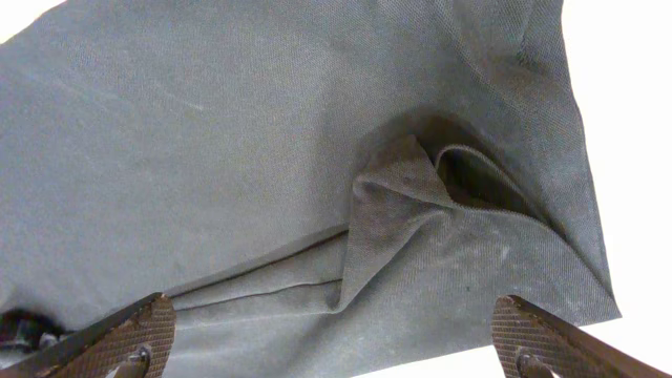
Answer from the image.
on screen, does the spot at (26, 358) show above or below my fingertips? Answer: Below
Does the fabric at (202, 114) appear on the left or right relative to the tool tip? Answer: Left
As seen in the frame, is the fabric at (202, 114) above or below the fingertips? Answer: Above
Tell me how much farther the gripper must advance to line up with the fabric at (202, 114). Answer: 12.6cm
